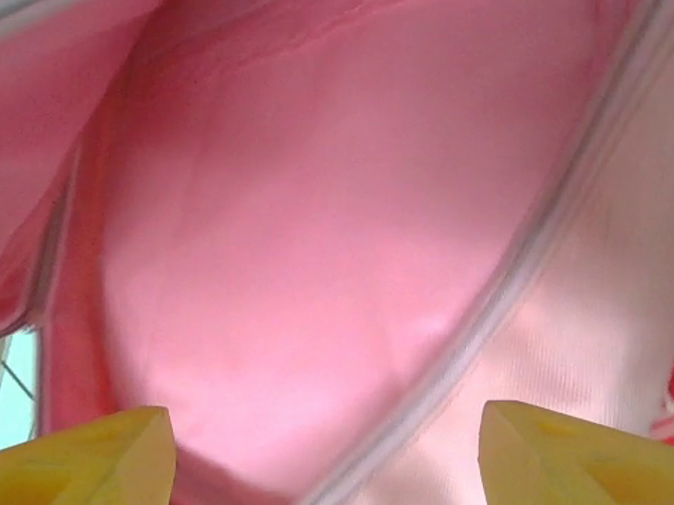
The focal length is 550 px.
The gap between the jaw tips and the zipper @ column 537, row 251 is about 8.1 cm.
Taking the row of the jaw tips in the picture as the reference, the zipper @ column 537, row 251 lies above it.
